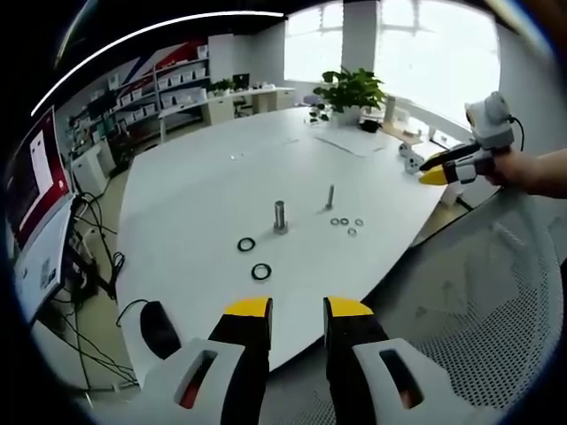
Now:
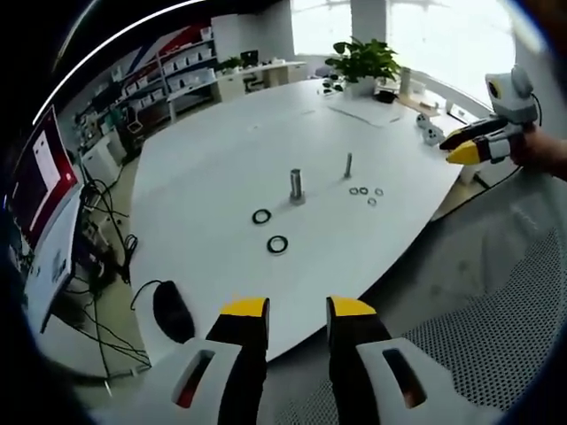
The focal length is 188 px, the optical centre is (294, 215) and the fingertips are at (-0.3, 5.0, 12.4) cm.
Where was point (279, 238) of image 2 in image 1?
[263, 265]
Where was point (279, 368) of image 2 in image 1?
[272, 382]
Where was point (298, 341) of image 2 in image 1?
[294, 354]
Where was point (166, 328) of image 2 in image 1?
[154, 347]
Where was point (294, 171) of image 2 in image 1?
[278, 203]
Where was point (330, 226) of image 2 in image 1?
[311, 255]
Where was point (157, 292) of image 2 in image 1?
[144, 311]
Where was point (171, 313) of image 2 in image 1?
[158, 332]
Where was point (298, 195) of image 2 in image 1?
[281, 225]
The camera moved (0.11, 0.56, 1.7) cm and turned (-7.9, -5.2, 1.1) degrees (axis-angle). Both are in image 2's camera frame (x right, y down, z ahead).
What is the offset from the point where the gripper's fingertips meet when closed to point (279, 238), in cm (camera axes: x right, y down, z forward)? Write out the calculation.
In image 1: (263, 265)
Lens distortion: small
Corrected for the turn = (263, 265) rotated by (7.9, 5.2, -1.1) degrees = (282, 238)
Parallax in x = 282 − 279 = 3 px, too small to triangulate
Depth ≈ 31.2 cm
Right of the camera = (x − centre x) × depth / focal length = (279 − 294) × 31.2 / 188 = -2.5 cm
Down from the camera = (y − centre y) × depth / focal length = (238 − 215) × 31.2 / 188 = 3.8 cm
From the fingertips = (right, down, depth) − fingertips = (-2.5, 3.8, 31.2) − (-0.3, 5.0, 12.4) = (-2.2, -1.2, 18.8) cm
Is that point where the fingertips would close? no
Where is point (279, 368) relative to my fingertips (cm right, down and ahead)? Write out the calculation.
In image 1: (272, 382)
Lens distortion: too large to triangulate
Depth ≈ 18.6 cm
Right of the camera ≈ -2.0 cm
Down from the camera ≈ 20.1 cm
From the fingertips = (right, down, depth) − fingertips = (-2.0, 20.1, 18.6) − (-0.3, 5.0, 12.4) = (-1.7, 15.1, 6.2) cm
Is that point where the fingertips would close? no
